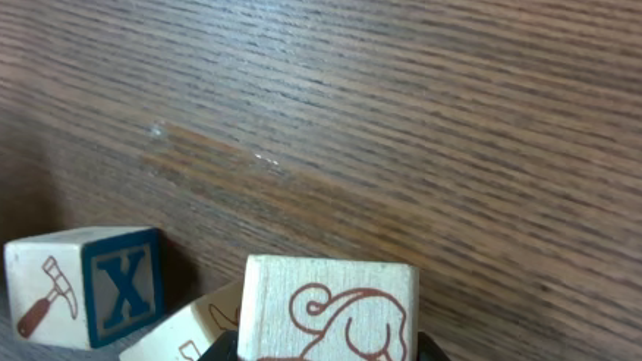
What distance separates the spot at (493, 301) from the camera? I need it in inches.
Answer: Looks like 4.5 inches.
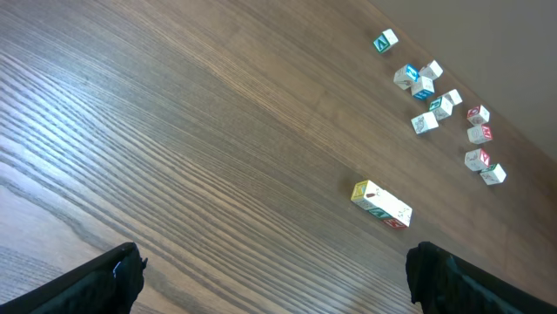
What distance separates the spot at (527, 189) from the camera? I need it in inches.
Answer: Looks like 25.5 inches.
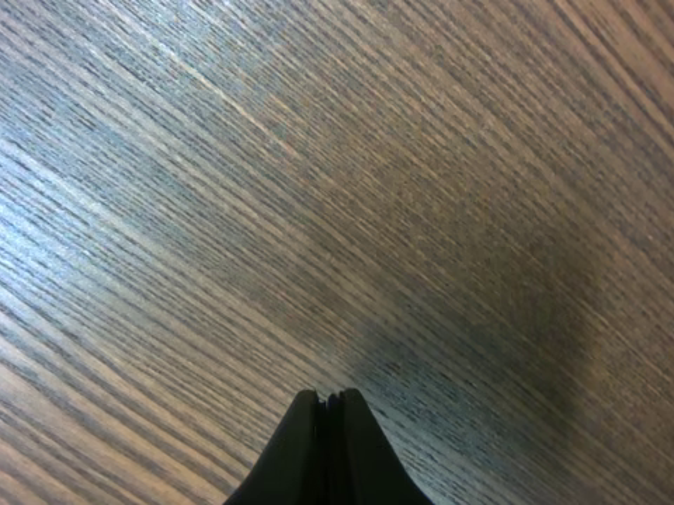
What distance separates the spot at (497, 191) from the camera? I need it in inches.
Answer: Looks like 4.0 inches.
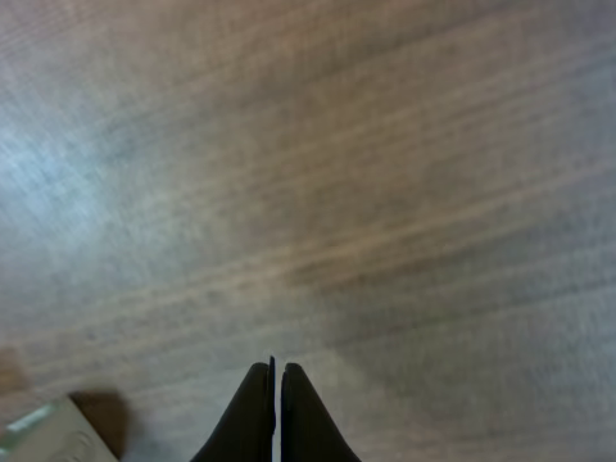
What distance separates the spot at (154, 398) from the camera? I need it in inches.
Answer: Looks like 5.1 inches.
